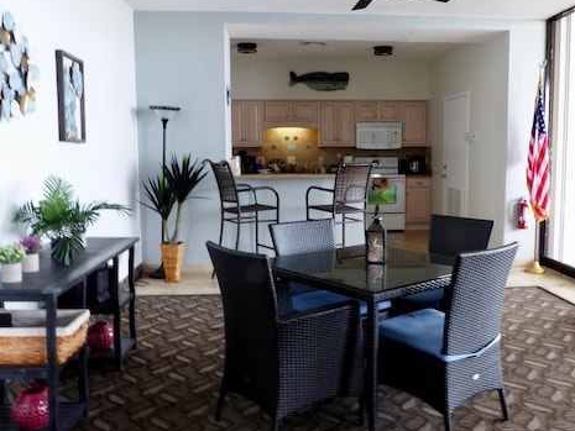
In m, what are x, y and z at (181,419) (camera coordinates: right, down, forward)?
(-0.49, 0.96, 2.61)

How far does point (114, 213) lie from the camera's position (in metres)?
4.67

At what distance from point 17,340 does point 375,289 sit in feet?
4.73

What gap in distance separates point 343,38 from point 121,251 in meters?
3.76

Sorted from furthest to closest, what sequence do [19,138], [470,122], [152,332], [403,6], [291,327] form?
1. [470,122]
2. [403,6]
3. [152,332]
4. [19,138]
5. [291,327]

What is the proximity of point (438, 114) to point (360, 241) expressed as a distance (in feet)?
11.3

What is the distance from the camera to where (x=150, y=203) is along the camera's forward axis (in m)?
5.60

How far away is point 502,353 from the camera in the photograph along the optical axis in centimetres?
329

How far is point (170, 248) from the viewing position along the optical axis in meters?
5.24

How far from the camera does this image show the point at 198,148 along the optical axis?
217 inches

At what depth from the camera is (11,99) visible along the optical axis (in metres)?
2.81

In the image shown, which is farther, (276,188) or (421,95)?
(421,95)

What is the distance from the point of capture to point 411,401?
8.88 ft

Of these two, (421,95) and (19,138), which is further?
(421,95)

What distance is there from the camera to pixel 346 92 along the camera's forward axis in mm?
8754

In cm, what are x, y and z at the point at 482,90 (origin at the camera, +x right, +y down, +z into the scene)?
(231, -148, 629)

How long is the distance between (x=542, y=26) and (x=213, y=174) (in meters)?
3.70

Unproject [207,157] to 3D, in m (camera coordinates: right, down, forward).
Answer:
(-0.79, -0.58, 5.51)

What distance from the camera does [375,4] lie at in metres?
4.99

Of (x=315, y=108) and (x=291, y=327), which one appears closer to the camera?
(x=291, y=327)

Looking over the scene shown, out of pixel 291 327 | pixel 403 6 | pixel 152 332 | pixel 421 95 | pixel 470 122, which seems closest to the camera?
pixel 291 327

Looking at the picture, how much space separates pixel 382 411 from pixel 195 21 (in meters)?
4.15

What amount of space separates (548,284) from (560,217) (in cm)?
91
